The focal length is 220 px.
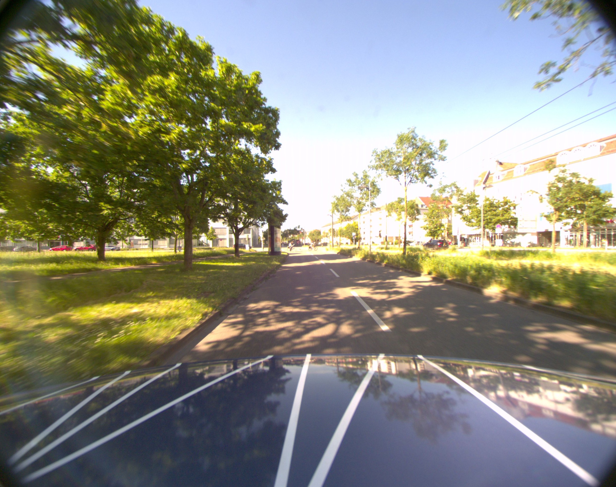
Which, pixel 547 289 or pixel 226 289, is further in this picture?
pixel 226 289

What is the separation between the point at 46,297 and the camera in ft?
16.4

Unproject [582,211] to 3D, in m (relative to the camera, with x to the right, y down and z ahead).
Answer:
(31.75, -4.05, 25.11)

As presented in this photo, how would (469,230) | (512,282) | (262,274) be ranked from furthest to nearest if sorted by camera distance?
1. (469,230)
2. (262,274)
3. (512,282)

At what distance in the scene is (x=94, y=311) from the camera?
4944mm

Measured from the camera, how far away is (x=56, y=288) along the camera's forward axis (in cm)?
550

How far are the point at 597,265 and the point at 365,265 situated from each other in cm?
1085

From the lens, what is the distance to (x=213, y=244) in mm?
70316

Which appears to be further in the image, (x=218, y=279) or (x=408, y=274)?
(x=408, y=274)

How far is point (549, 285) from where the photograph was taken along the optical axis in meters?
4.64

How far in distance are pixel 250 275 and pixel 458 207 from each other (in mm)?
21602

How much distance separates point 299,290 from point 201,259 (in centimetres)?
1602

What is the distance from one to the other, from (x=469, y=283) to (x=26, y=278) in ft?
57.0

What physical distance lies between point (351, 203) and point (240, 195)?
1777 centimetres

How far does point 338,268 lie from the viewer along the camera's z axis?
1356 centimetres

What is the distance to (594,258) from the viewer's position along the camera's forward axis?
10844 millimetres

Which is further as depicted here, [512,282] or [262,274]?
[262,274]

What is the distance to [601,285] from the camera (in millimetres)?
4008

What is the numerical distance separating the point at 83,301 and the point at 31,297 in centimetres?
86

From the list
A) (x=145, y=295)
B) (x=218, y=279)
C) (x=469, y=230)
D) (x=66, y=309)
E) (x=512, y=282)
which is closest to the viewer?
(x=66, y=309)

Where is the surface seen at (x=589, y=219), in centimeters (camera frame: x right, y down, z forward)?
(3154, -302, 2433)

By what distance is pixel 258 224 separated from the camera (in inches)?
791

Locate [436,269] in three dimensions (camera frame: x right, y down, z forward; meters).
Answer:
(4.94, 0.90, 8.39)
